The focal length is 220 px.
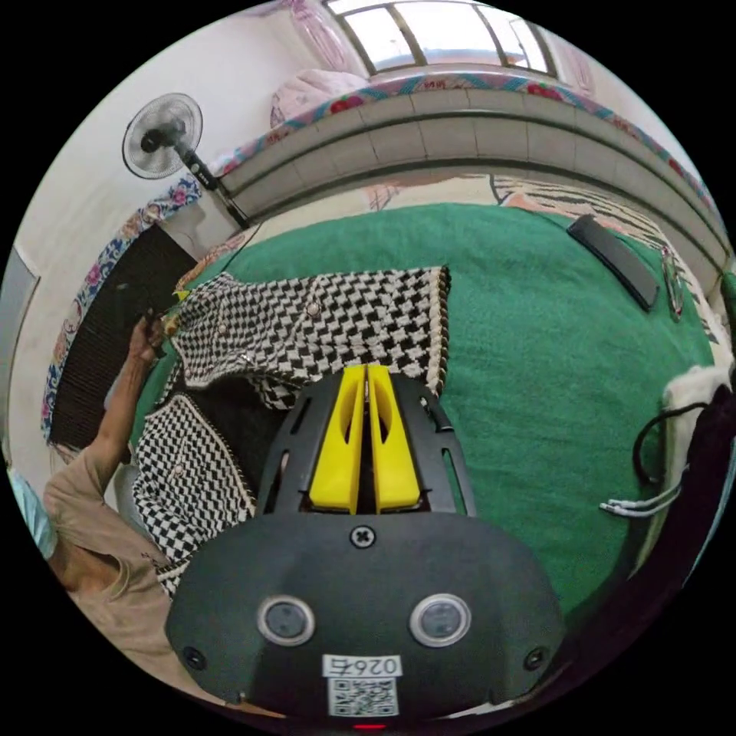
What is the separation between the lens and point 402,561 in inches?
1.58

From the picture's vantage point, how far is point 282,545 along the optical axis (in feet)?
0.139

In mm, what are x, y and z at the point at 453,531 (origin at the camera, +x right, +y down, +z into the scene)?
(22, 41, 45)

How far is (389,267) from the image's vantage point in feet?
1.106

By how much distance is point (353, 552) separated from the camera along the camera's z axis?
0.138 feet

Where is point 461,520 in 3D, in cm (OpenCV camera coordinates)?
(2.5, 3.9, 4.7)

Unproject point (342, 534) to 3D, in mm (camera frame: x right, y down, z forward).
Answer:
(-7, 40, 46)

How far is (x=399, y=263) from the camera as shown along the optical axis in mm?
334

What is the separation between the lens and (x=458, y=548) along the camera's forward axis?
0.041 metres

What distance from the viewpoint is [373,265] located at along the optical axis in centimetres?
33.7

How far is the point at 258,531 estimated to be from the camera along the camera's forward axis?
4.4 centimetres

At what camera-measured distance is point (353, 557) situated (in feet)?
0.134
